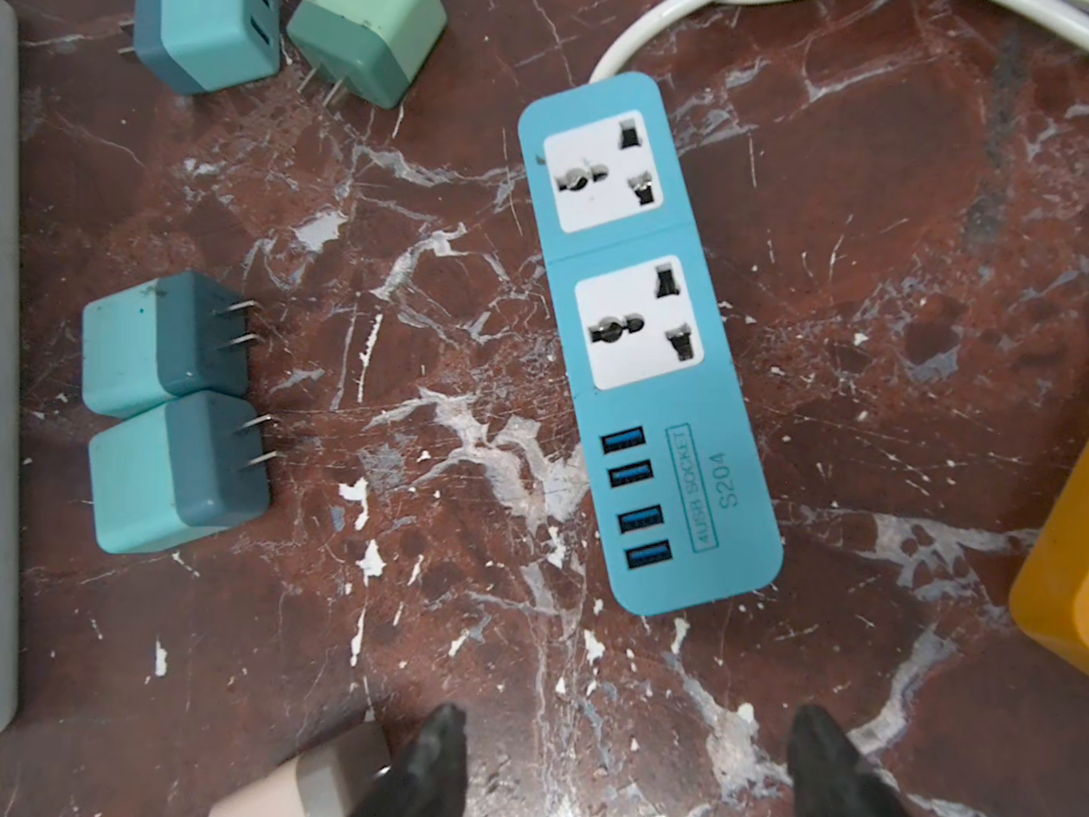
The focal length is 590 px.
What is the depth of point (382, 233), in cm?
23.2
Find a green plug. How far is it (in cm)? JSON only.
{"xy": [368, 21], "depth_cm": 21.9}
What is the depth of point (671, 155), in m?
0.19
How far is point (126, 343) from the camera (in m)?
0.20
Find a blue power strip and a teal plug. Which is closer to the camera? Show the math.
Blue power strip: at (685, 515), depth ≈ 16.6 cm
Teal plug: at (177, 468), depth ≈ 19.3 cm
Compare the depths: 16.6 < 19.3
Closer: blue power strip
